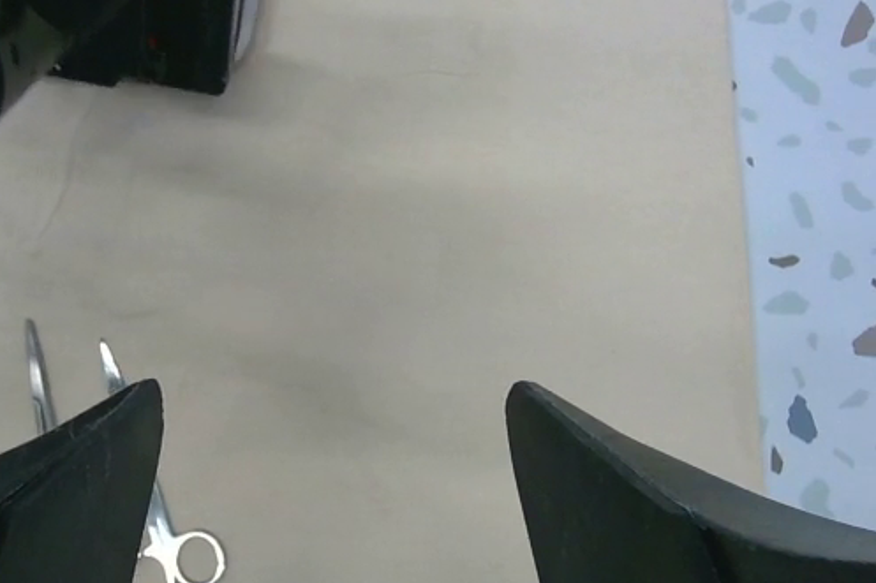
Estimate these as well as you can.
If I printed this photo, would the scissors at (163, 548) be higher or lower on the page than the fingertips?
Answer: lower
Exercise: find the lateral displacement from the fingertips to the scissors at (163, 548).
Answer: 0.085 m to the left
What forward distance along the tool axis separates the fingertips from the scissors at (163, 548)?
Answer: about 0.047 m
